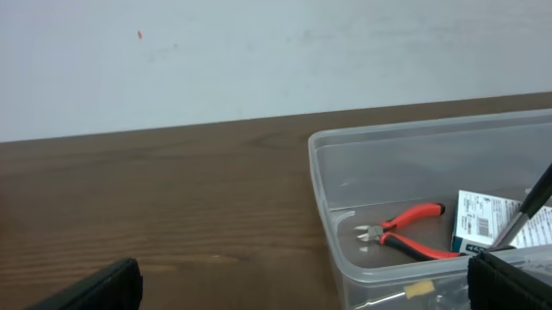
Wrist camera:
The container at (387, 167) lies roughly 11.0 inches from the fingertips.
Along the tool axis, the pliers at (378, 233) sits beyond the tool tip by 7.6 inches.
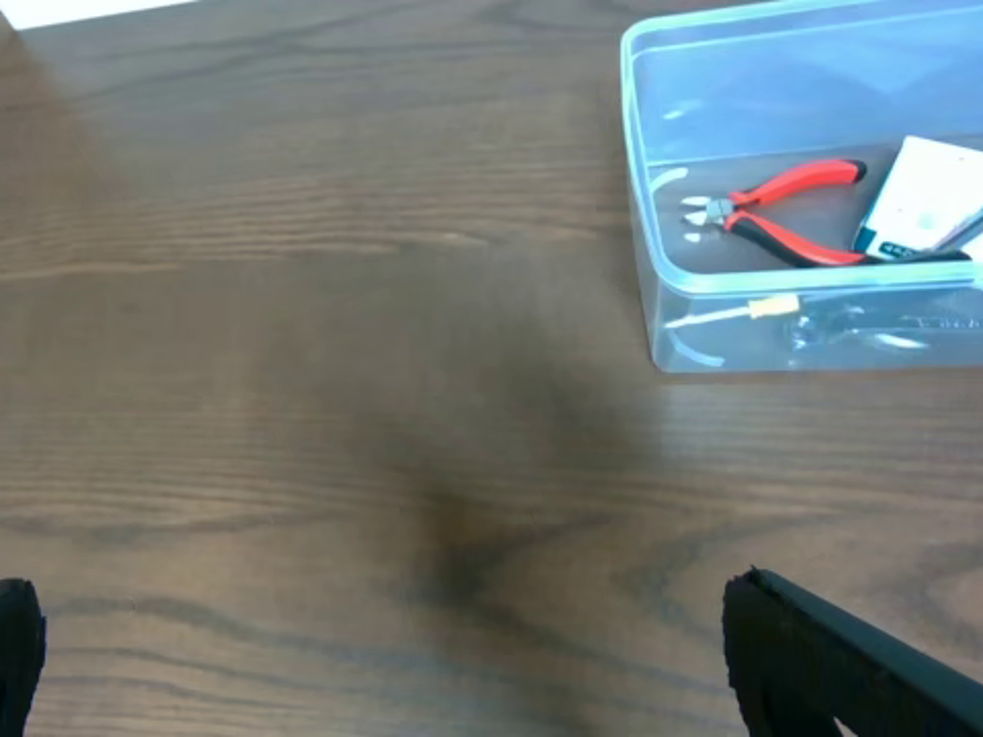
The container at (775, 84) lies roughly 16.5 inches from the fingertips.
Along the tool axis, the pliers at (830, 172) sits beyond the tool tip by 13.2 inches.
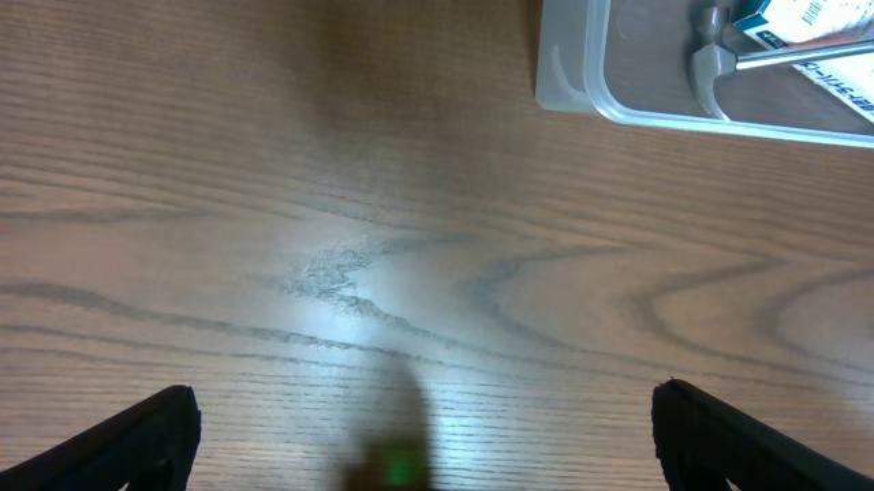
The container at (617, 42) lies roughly 9.5 inches from the fingertips.
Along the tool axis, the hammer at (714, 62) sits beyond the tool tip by 8.3 inches.
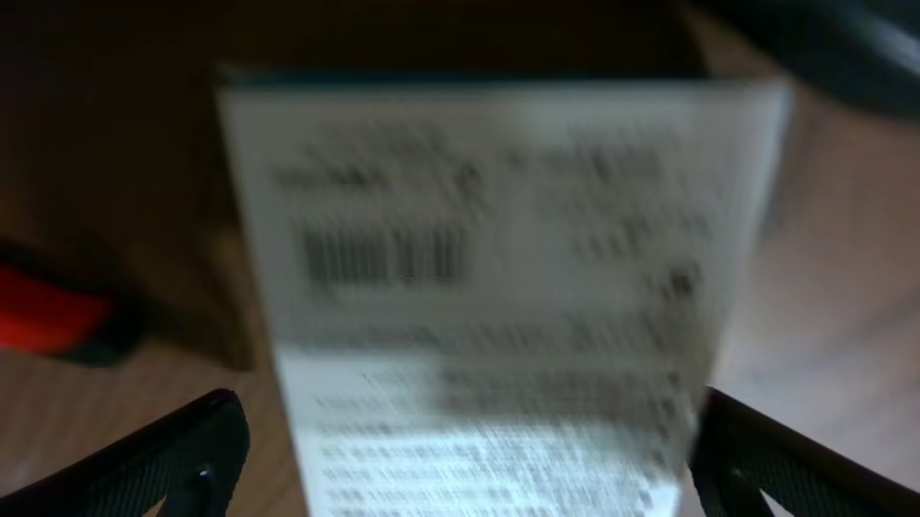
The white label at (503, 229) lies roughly 1.9 inches from the fingertips.
